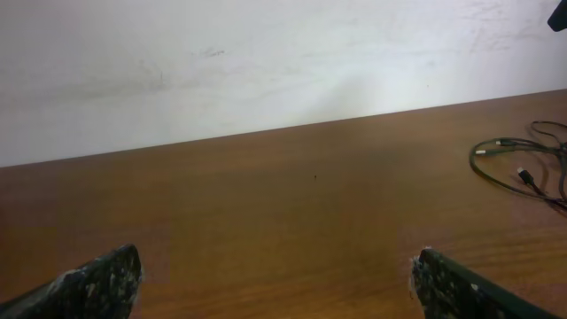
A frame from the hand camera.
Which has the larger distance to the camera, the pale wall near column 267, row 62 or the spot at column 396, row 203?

The pale wall near column 267, row 62.

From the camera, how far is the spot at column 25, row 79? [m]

0.514m.

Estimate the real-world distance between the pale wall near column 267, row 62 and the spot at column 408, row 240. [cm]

41.0cm.

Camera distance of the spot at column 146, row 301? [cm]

28.5cm.

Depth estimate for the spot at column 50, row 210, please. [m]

0.437m.

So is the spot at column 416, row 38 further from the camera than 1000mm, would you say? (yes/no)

No.

